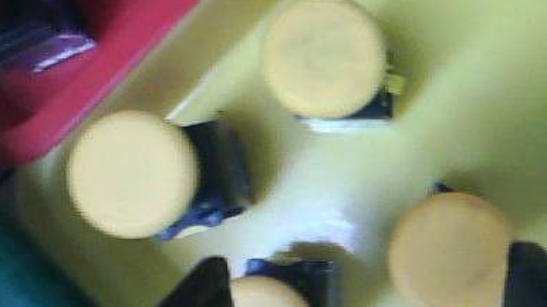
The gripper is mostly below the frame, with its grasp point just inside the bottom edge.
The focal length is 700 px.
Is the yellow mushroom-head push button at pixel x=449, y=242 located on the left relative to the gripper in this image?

no

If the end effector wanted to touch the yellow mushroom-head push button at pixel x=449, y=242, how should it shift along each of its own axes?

22 mm to the right, 36 mm down, 79 mm forward

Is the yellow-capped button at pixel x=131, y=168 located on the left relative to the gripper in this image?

yes

